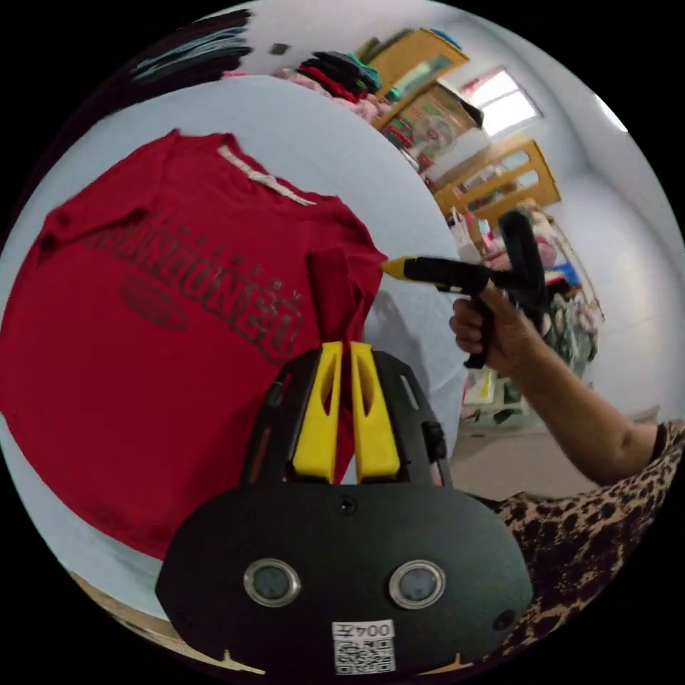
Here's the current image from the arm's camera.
Camera-to-point (199, 495) range?
approximately 110 mm
Which lies at a shorter distance from the camera: point (333, 232) or point (437, 398)?
point (333, 232)
Less than 110 mm between the lens and point (216, 368)? Write 1 for yes and 0 for no.
0
Find which of point (485, 447) and point (402, 215) lies farther from the camera.
point (485, 447)
please estimate depth for point (328, 330)
approximately 205 mm
Can you measure point (437, 398) to point (333, 232)?
approximately 299 mm
Point (216, 368) to point (485, 447), how far?
approximately 2159 mm
